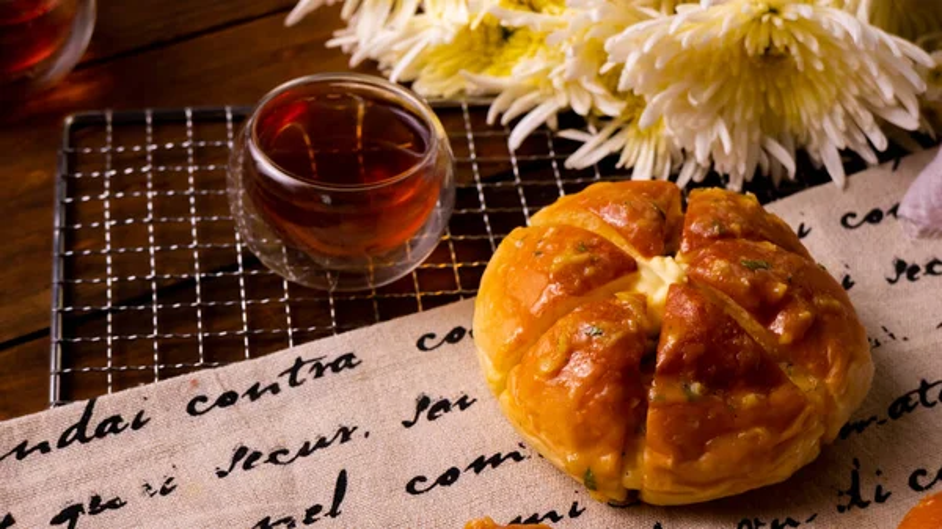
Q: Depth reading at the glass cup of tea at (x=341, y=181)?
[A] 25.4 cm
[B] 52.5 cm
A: [B]
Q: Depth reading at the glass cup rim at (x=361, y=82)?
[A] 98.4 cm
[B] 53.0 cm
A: [B]
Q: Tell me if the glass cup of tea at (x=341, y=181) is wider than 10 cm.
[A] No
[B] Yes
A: [A]
